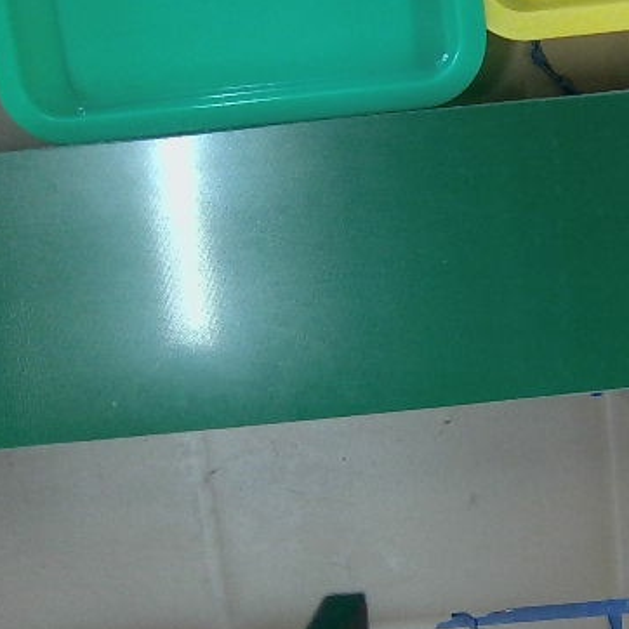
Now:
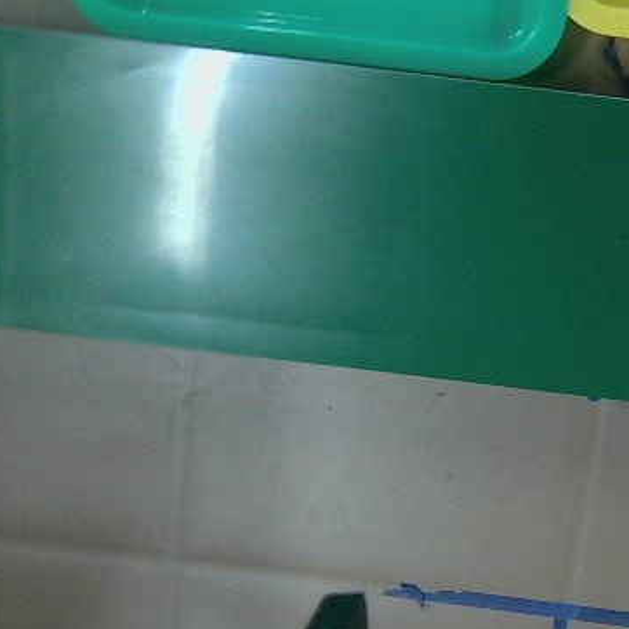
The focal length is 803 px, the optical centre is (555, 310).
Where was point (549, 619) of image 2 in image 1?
[604, 618]
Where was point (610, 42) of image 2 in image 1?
[535, 46]
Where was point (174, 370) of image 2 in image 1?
[188, 455]
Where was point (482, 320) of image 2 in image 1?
[468, 342]
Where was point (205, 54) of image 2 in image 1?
[155, 143]
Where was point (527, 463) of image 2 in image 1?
[547, 470]
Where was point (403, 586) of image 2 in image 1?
[454, 616]
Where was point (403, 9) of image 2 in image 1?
[330, 58]
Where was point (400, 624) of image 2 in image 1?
out of view
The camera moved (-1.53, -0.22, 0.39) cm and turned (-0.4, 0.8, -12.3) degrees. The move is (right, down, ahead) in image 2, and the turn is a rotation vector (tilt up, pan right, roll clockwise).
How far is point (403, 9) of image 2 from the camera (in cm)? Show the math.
Same point in image 1: (330, 58)
Lens distortion: small
Corrected for the turn = (330, 58) rotated by (0.4, -0.8, 12.3) degrees = (377, 7)
Parallax in x = 377 - 403 = -26 px
Pixels from centre = 377 - 555 = -178 px
Depth = (focal length × move right - pixels from centre × move ahead) / parallax = (803 × (-1.53) - (-178) × 0.39) / (-26) = (-1228.59 - (-69.42)) / (-26) = -1159.17 / (-26) = 44.6 cm
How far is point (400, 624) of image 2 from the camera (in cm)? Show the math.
Same point in image 1: out of view, so can't triangulate
Estimated depth ≈ 50.9 cm
